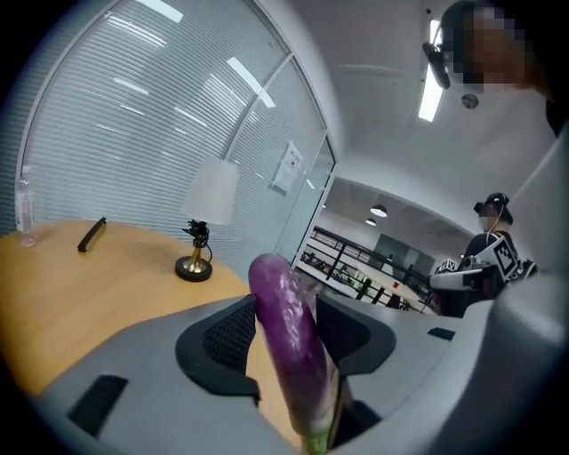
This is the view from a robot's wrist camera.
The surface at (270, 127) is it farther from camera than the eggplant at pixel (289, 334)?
Yep.

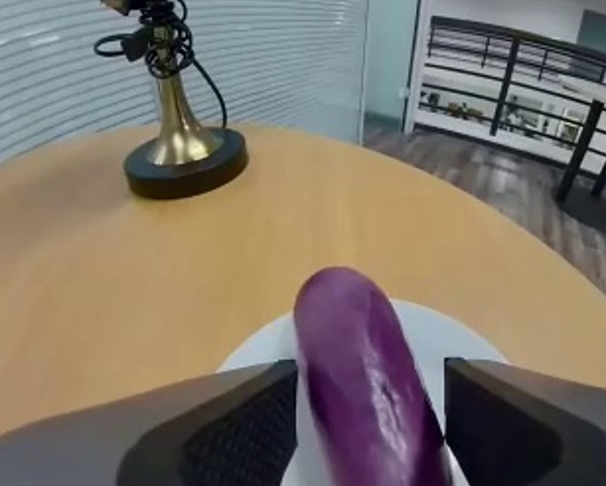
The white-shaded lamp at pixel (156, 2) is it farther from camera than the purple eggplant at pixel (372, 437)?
Yep.

